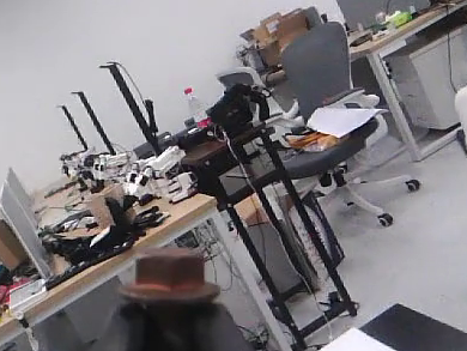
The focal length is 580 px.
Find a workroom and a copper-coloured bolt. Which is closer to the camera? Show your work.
Workroom: pixel (170, 207), depth ≈ 207.2 cm
Copper-coloured bolt: pixel (170, 273), depth ≈ 11.4 cm
Depths: 11.4 < 207.2
Closer: copper-coloured bolt
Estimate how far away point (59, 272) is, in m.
1.99
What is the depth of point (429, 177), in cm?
316.7
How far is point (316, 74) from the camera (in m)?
3.24
